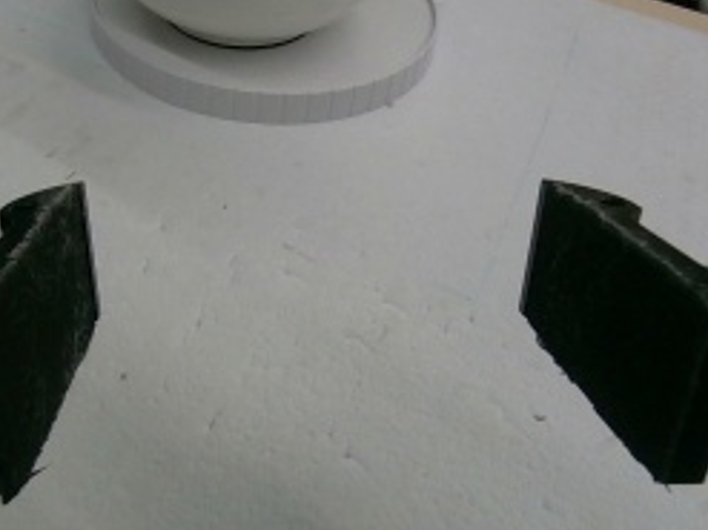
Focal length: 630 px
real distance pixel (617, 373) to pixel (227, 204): 154mm
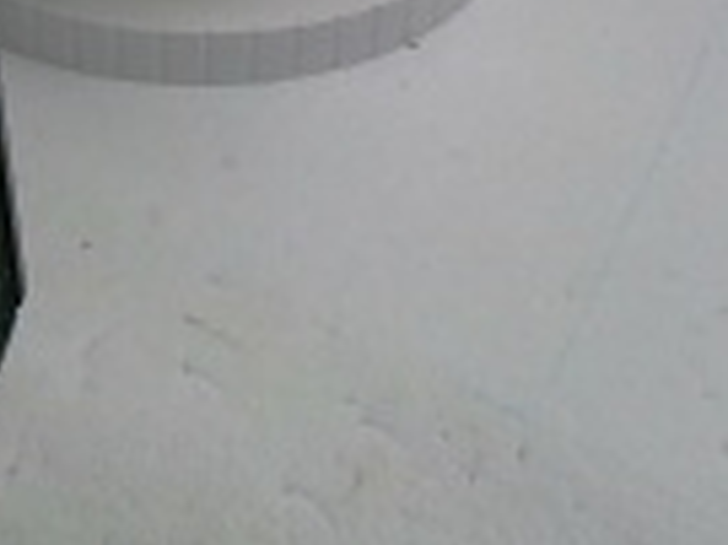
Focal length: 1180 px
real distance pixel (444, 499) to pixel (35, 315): 82mm
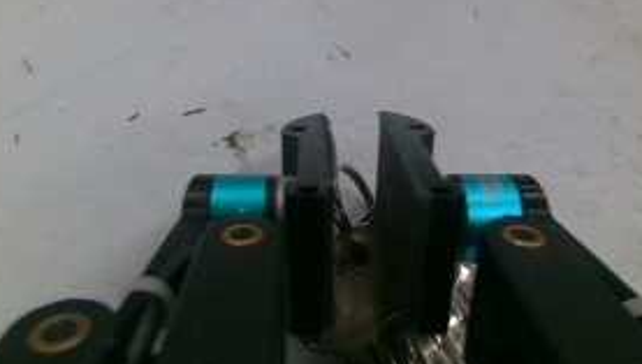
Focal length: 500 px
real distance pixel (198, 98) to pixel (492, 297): 87mm
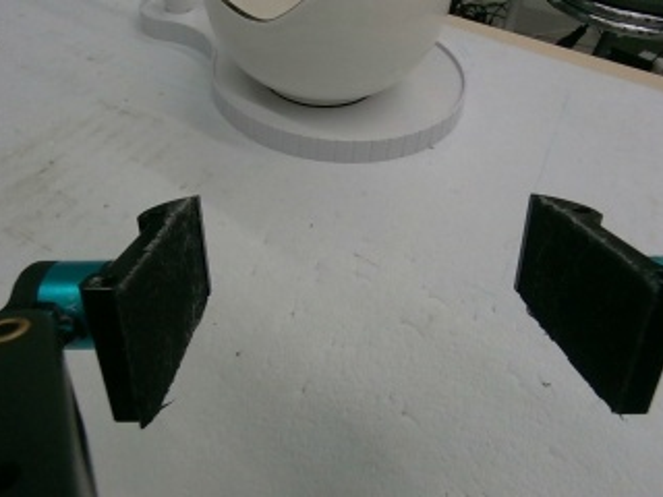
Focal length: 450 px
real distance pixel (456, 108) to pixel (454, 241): 100mm
